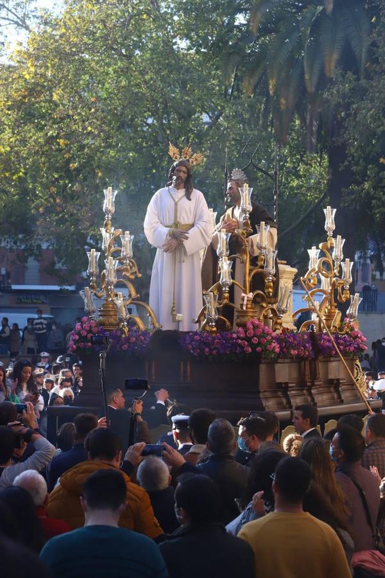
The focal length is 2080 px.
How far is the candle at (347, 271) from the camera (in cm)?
2999.4
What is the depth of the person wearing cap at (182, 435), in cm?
1503.5
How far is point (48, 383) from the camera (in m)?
32.063
